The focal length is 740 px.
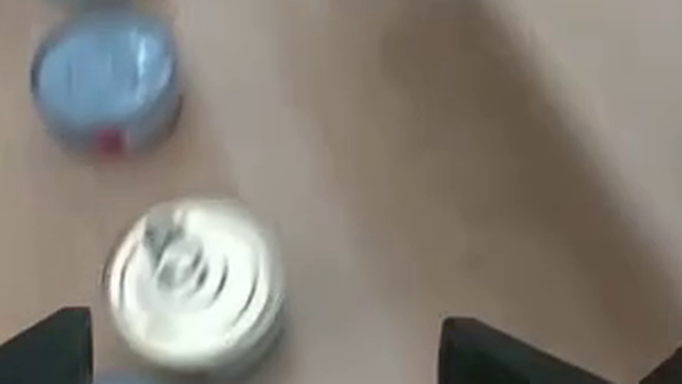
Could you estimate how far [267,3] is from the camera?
0.471m

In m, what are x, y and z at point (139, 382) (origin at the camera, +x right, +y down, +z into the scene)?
(-0.089, 0.085, 0.313)

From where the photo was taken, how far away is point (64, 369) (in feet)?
0.267

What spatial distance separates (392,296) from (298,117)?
4.71 inches

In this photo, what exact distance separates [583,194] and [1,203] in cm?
31.4

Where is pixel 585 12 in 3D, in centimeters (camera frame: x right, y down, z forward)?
(8.0, -6.0, 26.6)

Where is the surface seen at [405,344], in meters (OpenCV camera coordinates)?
(0.029, 0.073, 0.358)

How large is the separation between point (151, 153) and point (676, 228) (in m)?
0.276

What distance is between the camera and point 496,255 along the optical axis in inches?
15.08

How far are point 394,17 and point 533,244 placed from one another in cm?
16.6

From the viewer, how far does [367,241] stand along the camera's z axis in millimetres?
385

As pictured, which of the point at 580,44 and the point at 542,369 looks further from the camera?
the point at 580,44

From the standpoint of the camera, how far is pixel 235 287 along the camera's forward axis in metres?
0.325

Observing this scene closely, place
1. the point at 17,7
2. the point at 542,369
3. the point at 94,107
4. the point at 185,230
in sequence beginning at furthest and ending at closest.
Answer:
the point at 17,7 > the point at 94,107 > the point at 185,230 > the point at 542,369

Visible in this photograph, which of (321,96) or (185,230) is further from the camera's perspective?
(321,96)

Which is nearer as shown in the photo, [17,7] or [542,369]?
[542,369]

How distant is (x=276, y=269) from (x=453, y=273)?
9.6 cm

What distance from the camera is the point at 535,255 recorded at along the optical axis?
0.383 m

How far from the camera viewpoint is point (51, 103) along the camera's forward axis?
39.2cm

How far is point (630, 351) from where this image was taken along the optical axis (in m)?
0.360

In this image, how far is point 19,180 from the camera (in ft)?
1.315

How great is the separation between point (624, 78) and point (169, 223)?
7.84 inches

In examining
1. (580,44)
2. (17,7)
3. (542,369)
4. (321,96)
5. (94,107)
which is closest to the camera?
(542,369)
